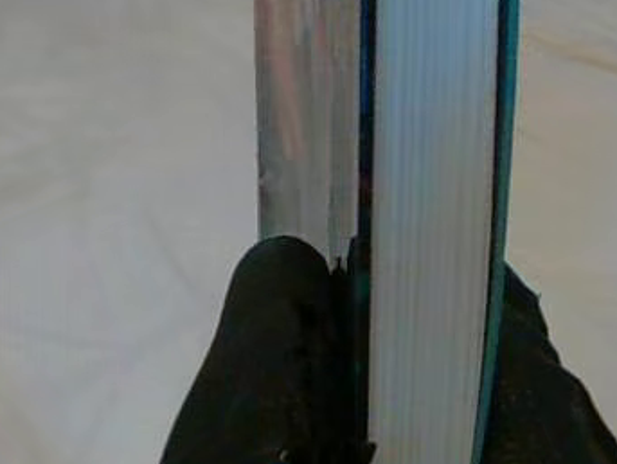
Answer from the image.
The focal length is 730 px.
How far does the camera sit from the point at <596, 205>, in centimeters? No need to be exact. 38 centimeters
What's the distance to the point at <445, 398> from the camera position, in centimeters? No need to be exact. 6 centimeters
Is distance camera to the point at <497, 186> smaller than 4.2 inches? yes
